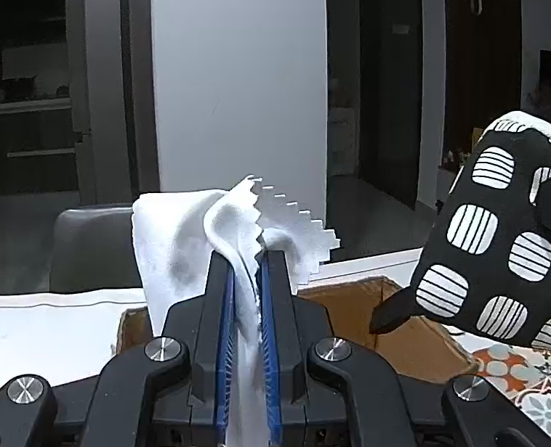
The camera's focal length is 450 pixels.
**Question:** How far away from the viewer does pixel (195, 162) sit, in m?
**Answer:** 1.454 metres

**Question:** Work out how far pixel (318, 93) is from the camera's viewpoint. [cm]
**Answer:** 148.5 centimetres

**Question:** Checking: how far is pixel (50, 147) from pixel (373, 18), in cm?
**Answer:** 268.1 centimetres

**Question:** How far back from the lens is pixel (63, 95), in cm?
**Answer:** 294.0 centimetres

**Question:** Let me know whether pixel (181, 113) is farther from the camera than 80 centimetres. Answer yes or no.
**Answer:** Yes

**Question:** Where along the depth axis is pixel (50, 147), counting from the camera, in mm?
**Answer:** 2977 millimetres

